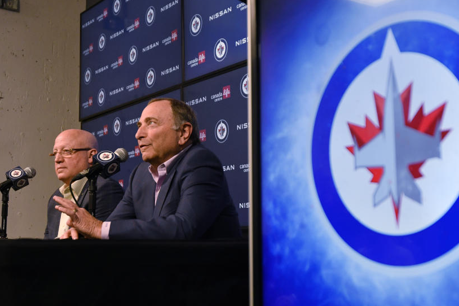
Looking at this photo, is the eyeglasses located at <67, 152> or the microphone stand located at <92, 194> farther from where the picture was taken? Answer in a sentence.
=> Comparing the microphone stand located at <92, 194> and the eyeglasses located at <67, 152>, the more distant object is the eyeglasses.
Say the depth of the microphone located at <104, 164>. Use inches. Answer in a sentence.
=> The camera is separated from the microphone located at <104, 164> by 102.4 inches.
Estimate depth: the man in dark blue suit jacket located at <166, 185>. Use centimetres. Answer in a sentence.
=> The man in dark blue suit jacket located at <166, 185> has a depth from the camera of 254.6 centimetres.
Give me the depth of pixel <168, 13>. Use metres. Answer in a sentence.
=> The camera is separated from pixel <168, 13> by 3.953 metres.
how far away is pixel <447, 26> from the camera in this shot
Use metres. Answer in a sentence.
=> Seen from the camera, pixel <447, 26> lies at a depth of 1.520 metres.
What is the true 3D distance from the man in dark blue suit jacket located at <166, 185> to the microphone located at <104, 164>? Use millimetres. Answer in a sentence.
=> Measured point to point, the man in dark blue suit jacket located at <166, 185> and the microphone located at <104, 164> are 219 millimetres apart.
